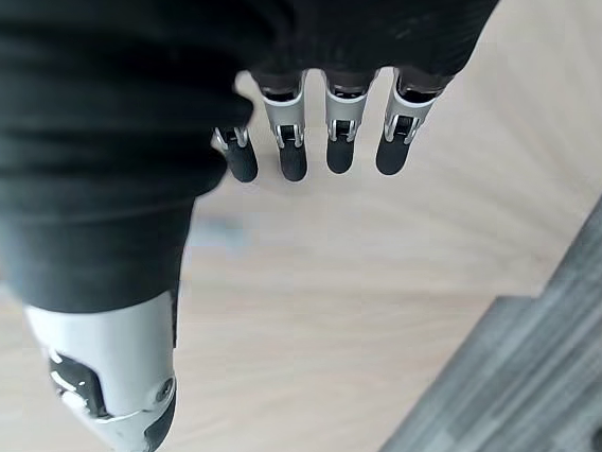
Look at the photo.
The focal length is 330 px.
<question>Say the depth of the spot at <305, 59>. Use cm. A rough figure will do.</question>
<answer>About 8 centimetres.</answer>
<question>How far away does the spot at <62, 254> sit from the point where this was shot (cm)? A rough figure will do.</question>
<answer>Roughly 6 centimetres from the viewpoint.</answer>
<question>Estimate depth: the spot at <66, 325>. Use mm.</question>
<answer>That's 66 millimetres.</answer>
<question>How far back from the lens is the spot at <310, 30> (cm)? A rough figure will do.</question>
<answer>The camera is 7 centimetres from the spot at <310, 30>.</answer>
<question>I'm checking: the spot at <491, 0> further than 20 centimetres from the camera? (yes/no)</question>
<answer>no</answer>
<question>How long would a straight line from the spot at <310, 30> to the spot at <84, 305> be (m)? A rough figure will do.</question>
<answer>0.07 metres</answer>
